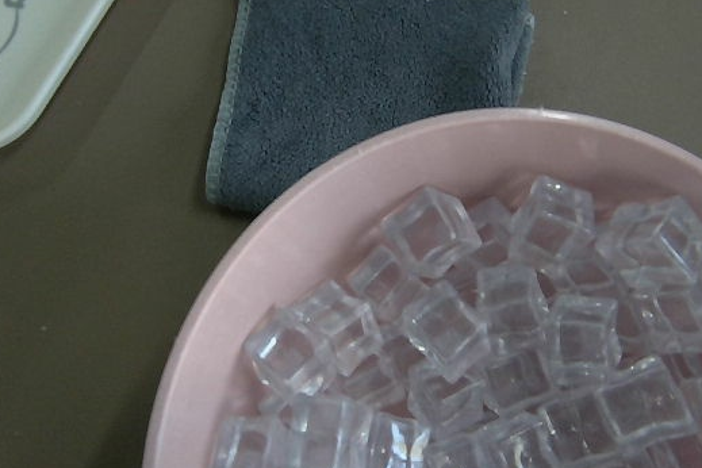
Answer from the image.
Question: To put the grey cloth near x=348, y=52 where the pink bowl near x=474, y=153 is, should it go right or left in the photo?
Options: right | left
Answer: right

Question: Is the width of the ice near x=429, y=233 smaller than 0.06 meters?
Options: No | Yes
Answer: Yes

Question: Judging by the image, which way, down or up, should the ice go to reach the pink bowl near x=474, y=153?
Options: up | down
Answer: up

